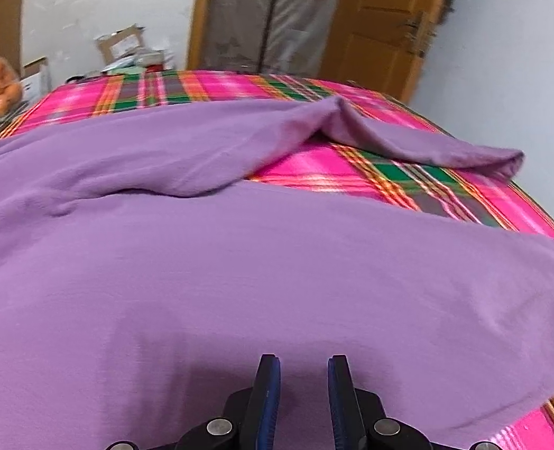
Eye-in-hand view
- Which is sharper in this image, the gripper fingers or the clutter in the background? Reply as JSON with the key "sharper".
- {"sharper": "gripper fingers"}
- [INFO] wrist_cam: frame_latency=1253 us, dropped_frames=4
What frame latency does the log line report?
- 1253 us
- i need the depth for the surface at [321, 243]
Use a full sentence.
- The range from the camera to the surface at [321, 243] is 0.204 m.
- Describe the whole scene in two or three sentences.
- A large piece of purple fabric is spread over a surface covered with a bright pink, green and yellow plaid cloth. Two dark gripper fingers reach in from the bottom edge. In the background are brown wooden panels, a pale wall and some clutter near a cardboard box.
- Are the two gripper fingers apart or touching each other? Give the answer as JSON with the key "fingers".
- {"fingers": "apart"}
